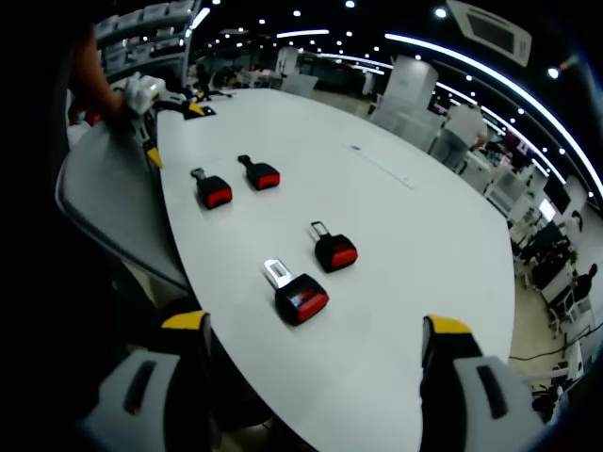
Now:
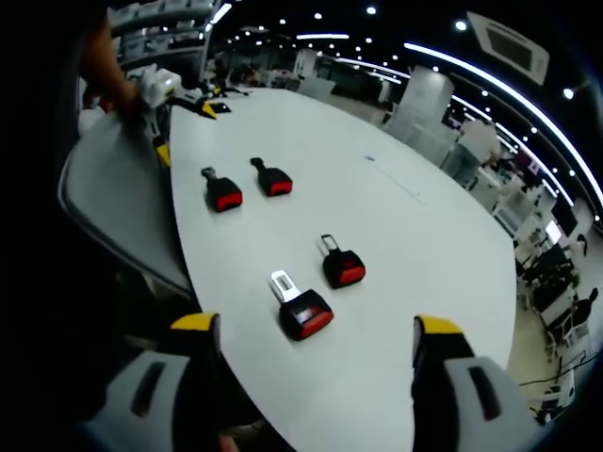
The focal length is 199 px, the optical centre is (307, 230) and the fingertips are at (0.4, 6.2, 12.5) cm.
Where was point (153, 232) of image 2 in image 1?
[147, 231]
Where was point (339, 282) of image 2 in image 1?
[332, 265]
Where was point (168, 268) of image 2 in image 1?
[164, 265]
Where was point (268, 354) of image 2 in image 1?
[266, 341]
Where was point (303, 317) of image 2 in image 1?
[298, 300]
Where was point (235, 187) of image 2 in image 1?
[224, 184]
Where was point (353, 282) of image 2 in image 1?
[346, 265]
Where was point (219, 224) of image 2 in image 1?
[210, 220]
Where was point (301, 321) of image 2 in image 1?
[297, 304]
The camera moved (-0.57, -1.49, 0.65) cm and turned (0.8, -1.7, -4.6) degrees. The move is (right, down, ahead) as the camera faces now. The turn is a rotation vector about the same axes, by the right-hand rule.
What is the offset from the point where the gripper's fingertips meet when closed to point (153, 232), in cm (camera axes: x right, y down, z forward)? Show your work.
Match in image 1: (147, 231)
Lens distortion: too large to triangulate
Depth ≈ 20.6 cm
Right of the camera ≈ -20.6 cm
Down from the camera ≈ 0.3 cm
Offset = (right, down, depth) − fingertips = (-20.6, 0.3, 20.6) − (0.4, 6.2, 12.5) = (-21.0, -5.9, 8.1) cm
Between the fingers? no
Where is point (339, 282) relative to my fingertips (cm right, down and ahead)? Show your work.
Match in image 1: (332, 265)
Lens distortion: too large to triangulate
Depth ≈ 24.9 cm
Right of the camera ≈ 4.1 cm
Down from the camera ≈ 6.7 cm
Offset = (right, down, depth) − fingertips = (4.1, 6.7, 24.9) − (0.4, 6.2, 12.5) = (3.7, 0.5, 12.4) cm
Between the fingers? no
